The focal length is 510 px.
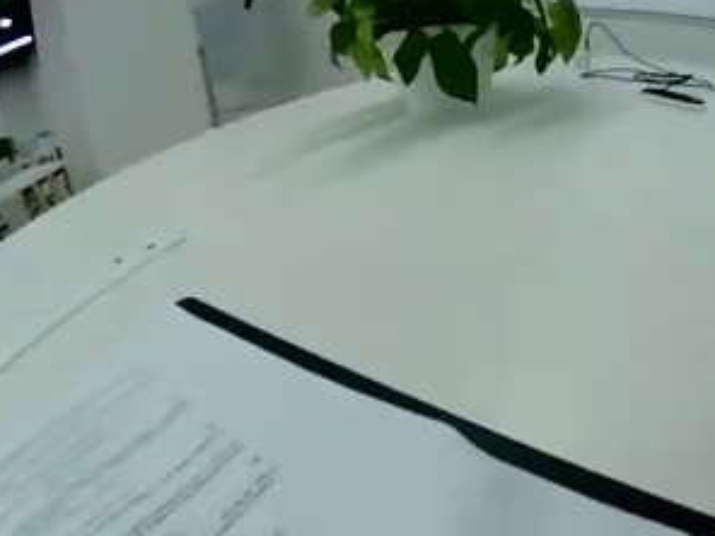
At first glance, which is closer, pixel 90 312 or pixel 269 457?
pixel 269 457

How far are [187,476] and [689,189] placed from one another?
0.387 meters

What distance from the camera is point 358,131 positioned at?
68.4 cm

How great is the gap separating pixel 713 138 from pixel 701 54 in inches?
66.09

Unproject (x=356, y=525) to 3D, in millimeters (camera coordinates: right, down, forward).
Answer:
(-3, 74, 136)

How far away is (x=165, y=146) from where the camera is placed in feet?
8.901

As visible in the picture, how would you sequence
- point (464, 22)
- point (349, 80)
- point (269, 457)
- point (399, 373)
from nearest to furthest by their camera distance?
1. point (269, 457)
2. point (399, 373)
3. point (464, 22)
4. point (349, 80)

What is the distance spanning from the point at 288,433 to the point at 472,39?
57.2cm

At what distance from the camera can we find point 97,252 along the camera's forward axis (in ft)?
1.590

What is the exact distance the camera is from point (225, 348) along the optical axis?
241mm

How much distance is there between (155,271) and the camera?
38.4 centimetres

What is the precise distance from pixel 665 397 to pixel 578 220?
0.170m

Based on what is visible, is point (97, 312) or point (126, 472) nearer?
point (126, 472)

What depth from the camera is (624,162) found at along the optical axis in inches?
16.08

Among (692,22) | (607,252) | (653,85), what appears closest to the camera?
(607,252)

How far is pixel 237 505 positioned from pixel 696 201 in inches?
13.99

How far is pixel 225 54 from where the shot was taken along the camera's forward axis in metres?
3.227

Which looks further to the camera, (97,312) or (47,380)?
(97,312)

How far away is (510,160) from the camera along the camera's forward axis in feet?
1.468

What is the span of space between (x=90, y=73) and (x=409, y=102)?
228.0 centimetres

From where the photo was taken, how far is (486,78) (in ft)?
2.245

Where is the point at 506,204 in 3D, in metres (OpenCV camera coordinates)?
(0.104, -0.048, 0.353)

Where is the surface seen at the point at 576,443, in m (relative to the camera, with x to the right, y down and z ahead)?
(0.073, 0.059, 0.153)
